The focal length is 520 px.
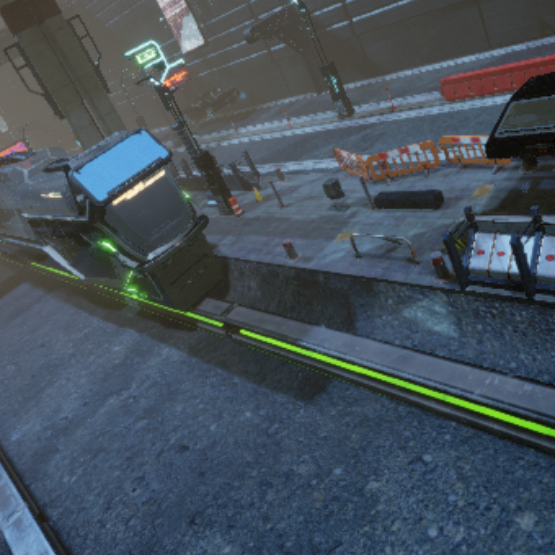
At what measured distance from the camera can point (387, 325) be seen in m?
11.8

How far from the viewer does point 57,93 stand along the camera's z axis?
65.3 feet

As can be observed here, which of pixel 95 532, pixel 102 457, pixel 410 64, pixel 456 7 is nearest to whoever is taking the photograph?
pixel 95 532

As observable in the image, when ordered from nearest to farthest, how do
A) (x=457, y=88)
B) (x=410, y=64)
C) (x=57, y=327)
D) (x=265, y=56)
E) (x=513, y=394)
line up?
(x=513, y=394), (x=457, y=88), (x=57, y=327), (x=410, y=64), (x=265, y=56)

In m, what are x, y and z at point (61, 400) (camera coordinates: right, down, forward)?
(-6.48, 3.58, 15.41)

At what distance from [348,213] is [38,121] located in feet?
176

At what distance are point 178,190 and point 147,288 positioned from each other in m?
3.01

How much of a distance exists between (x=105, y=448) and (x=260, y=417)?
4.15 m

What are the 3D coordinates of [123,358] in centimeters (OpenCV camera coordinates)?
(-479, 240, 1594)

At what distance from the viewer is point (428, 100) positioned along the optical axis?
20.0 meters

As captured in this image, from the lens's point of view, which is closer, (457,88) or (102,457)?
(102,457)

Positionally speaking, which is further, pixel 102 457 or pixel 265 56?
pixel 265 56

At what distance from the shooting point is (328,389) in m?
11.5

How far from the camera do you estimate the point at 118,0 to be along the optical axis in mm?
34806

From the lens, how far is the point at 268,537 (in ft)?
30.4

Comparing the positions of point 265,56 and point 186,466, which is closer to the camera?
point 186,466

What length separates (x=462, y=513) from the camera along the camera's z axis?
8387mm

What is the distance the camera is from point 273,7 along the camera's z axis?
2694cm

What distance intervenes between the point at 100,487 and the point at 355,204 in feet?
32.3

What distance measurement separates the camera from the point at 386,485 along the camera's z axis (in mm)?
9204

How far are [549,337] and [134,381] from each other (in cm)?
1017

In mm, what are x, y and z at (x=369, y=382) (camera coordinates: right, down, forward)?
(1736, 1993, 10854)

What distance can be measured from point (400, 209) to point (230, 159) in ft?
42.7
